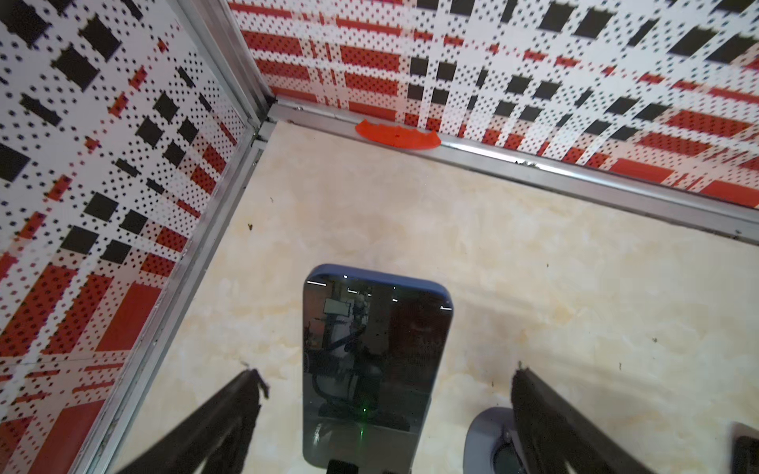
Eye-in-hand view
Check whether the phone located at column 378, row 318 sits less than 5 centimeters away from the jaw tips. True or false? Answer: True.
